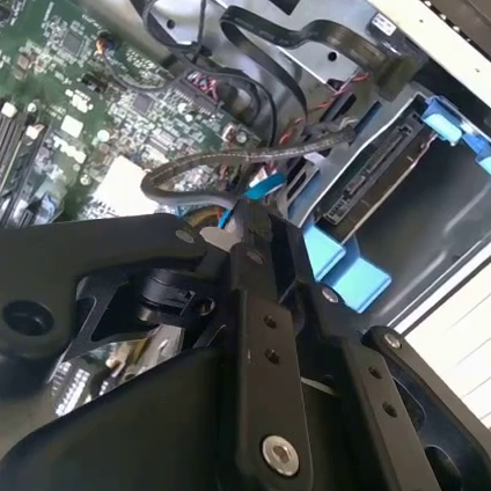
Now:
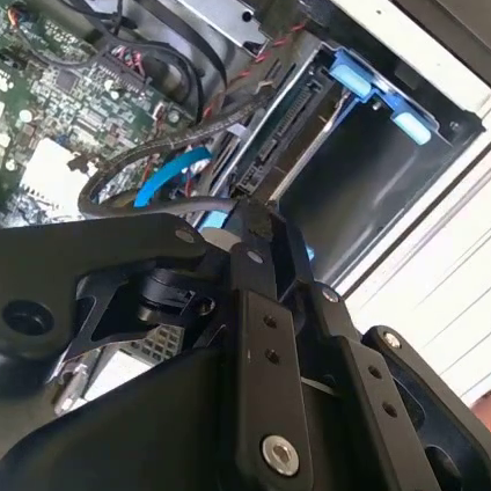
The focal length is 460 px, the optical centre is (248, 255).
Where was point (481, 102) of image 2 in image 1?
out of view
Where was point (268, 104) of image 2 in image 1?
[353, 140]
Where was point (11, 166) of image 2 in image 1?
[84, 180]
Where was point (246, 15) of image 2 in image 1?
[331, 55]
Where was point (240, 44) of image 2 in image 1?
[323, 81]
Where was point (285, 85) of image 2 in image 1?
[374, 125]
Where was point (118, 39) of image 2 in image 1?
[196, 66]
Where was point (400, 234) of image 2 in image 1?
[477, 265]
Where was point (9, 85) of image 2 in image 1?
[89, 106]
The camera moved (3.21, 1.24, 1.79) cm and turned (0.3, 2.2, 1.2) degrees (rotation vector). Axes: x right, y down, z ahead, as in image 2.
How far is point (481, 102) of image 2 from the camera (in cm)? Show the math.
In image 1: out of view, so can't triangulate
Estimated depth: about 16.1 cm
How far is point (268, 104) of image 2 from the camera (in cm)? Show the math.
In image 1: (353, 140)
Lens distortion: small
Corrected for the turn = (353, 140) rotated by (-0.3, -2.2, -1.2) degrees = (332, 141)
Parallax in x = 332 - 268 = 64 px
Pixels from centre = 332 - 248 = 84 px
Depth = (focal length * move right - pixels from centre * move ahead) / parallax = (460 * 3.21 - 84 * 1.79) / 64 = (1476.6 - 150.36) / 64 = 1326.24 / 64 = 20.7 cm
